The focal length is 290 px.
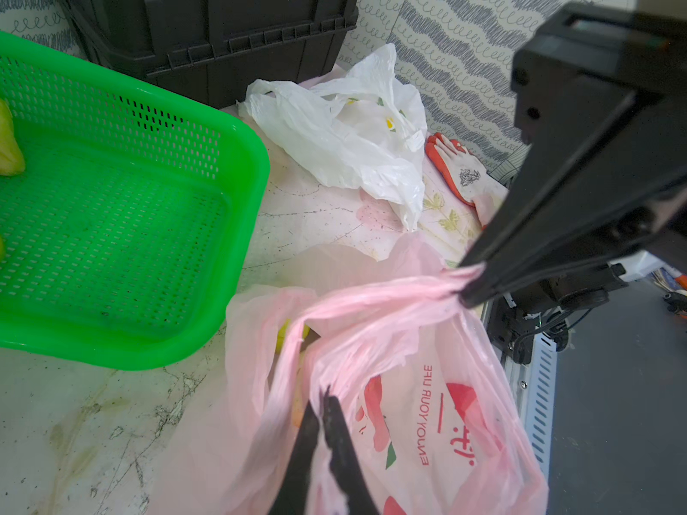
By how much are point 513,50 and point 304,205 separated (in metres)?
0.471

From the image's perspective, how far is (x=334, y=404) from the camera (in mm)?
89

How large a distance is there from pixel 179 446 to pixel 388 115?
0.494 m

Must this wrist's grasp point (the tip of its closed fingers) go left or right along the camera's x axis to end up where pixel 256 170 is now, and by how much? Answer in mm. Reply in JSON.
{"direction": "left", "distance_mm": 91}

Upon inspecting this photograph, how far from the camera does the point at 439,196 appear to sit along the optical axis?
55.2 cm

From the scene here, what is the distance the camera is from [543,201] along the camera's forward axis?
4.14 inches

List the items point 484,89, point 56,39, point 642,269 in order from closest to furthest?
point 642,269 → point 56,39 → point 484,89

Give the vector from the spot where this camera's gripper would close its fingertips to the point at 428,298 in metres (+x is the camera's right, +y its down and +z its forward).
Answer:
(0.038, -0.034, 0.016)

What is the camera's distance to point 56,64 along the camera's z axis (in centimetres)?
27.3

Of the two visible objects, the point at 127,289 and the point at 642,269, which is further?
the point at 642,269

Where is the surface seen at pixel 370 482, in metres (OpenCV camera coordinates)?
(0.017, 0.144, 0.203)

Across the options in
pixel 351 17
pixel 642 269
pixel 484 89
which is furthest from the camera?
pixel 484 89

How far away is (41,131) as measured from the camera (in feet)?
1.043

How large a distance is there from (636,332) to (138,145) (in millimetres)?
867

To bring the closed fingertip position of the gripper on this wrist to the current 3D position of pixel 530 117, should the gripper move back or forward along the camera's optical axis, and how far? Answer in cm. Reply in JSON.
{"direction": "forward", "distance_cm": 4.3}

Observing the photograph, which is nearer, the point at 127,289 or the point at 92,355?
the point at 92,355

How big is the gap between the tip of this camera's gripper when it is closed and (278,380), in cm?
2.2

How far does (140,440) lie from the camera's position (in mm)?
256

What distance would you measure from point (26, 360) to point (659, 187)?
42.7cm

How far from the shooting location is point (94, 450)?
0.242m

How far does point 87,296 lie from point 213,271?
4.86 inches

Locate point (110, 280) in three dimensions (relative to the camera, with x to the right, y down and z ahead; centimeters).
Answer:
(-25.1, 2.3, 29.4)

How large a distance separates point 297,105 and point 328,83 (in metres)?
0.121

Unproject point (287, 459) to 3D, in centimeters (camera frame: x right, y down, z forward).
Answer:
(-2.1, 7.0, 10.8)

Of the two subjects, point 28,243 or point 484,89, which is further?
point 484,89

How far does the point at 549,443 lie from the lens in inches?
16.19

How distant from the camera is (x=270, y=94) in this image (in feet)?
1.282
